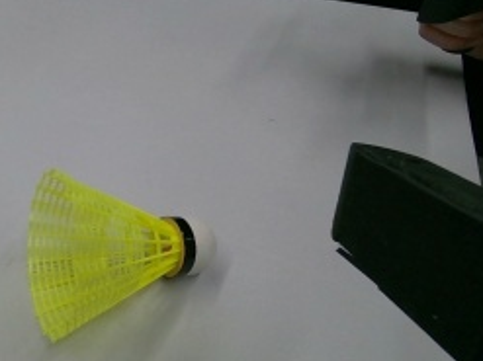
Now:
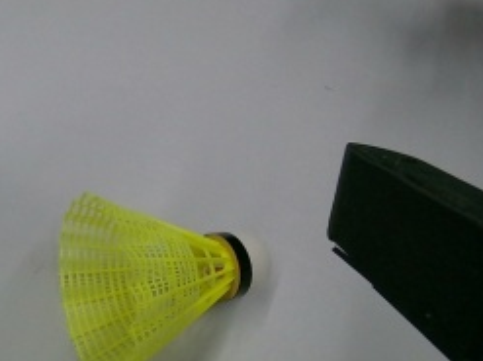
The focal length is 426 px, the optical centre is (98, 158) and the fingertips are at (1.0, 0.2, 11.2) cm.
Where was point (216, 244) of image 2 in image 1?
[167, 227]
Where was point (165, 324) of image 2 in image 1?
[113, 288]
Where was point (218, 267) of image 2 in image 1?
[166, 247]
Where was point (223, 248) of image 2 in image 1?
[173, 231]
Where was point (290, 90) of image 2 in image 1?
[238, 123]
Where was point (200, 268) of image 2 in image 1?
[150, 246]
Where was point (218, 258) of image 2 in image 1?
[166, 241]
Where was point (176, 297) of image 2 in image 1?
[126, 262]
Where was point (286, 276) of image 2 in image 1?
[237, 263]
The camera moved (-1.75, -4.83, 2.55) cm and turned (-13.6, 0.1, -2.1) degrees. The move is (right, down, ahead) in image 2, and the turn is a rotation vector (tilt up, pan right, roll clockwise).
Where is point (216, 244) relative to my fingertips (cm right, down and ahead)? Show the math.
Same point in image 1: (167, 227)
Lens distortion: small
With the camera's turn undone = (167, 227) rotated by (13.6, -0.1, 2.1) degrees = (165, 128)
Shift in y = 128 - 244 = -116 px
Pixels from centre = 128 - 158 = -30 px
Depth = (focal length * move down - pixels from centre * move ahead) / shift = (426 * (-4.83) - (-30) * 2.55) / (-116) = (-2057.58 - (-76.5)) / (-116) = -1981.08 / (-116) = 17.1 cm
Right of the camera = (x - centre x) * depth / focal length = (216 - 98) * 17.1 / 426 = 4.7 cm
Down from the camera = (y - centre y) * depth / focal length = (244 - 158) * 17.1 / 426 = 3.5 cm
Offset = (right, down, depth) - fingertips = (4.7, 3.5, 17.1) - (1.0, 0.2, 11.2) = (3.7, 3.3, 5.9) cm
Would the fingertips close on that exact spot? no
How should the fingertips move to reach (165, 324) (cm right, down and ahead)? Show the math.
Same point in image 1: (113, 288)
Lens distortion: small
With the camera's turn undone = (113, 288) rotated by (13.6, -0.1, 2.1) degrees = (109, 184)
Shift in y = 184 - 324 = -140 px
Pixels from centre = 184 - 158 = 26 px
Depth = (focal length * move down - pixels from centre * move ahead) / shift = (426 * (-4.83) - 26 * 2.55) / (-140) = (-2057.58 - 66.3) / (-140) = -2123.88 / (-140) = 15.2 cm
Right of the camera = (x - centre x) * depth / focal length = (165 - 98) * 15.2 / 426 = 2.4 cm
Down from the camera = (y - centre y) * depth / focal length = (324 - 158) * 15.2 / 426 = 5.9 cm
Offset = (right, down, depth) - fingertips = (2.4, 5.9, 15.2) - (1.0, 0.2, 11.2) = (1.4, 5.7, 4.0) cm
Would the fingertips close on that exact spot? no
